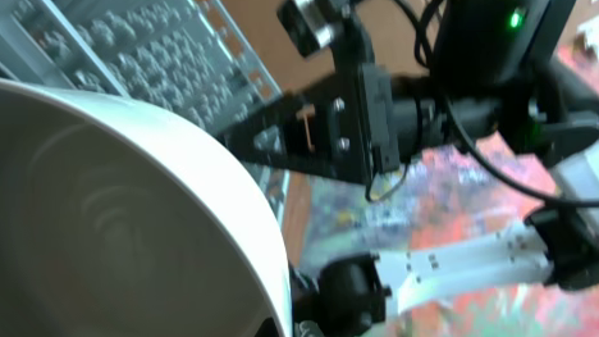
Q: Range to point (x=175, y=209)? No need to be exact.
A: 13 centimeters
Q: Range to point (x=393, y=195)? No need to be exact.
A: 106 centimeters
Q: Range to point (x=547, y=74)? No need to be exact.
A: 30 centimeters
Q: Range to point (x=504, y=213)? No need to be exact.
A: 105 centimeters
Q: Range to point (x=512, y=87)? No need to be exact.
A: 31 centimeters
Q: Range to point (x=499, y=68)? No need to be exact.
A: 28 centimeters
